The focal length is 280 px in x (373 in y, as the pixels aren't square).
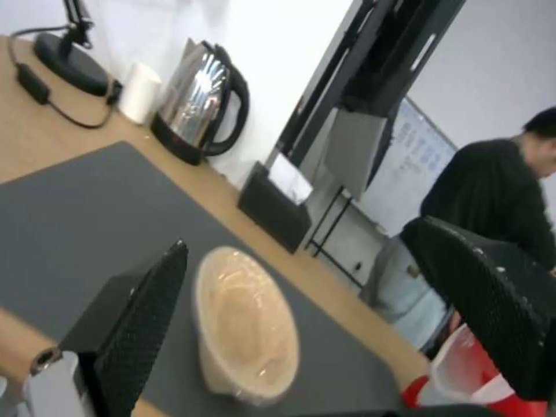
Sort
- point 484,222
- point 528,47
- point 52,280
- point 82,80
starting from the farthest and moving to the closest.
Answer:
point 528,47 → point 484,222 → point 82,80 → point 52,280

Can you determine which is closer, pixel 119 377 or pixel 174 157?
pixel 119 377

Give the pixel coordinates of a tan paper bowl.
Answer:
(245, 322)

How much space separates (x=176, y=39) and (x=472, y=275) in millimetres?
864

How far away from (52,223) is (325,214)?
269.5 cm

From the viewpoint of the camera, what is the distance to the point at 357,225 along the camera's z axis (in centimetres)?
307.5

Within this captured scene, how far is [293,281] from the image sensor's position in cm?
69.0

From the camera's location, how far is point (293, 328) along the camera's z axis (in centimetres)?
39.8

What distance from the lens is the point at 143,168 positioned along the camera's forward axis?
21.64 inches

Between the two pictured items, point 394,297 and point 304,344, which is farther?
point 394,297

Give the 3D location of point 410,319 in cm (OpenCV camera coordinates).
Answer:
(61.7, 37.5, 128.9)

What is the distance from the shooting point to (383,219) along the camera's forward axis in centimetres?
287.3

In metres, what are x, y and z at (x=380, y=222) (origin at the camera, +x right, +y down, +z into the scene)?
(1.066, 0.087, 2.884)

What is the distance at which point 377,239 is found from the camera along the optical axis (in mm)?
3047

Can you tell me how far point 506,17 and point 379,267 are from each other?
2428 millimetres

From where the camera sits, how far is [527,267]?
0.081 metres

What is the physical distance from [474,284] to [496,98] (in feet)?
10.768

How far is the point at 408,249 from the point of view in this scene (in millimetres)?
1338
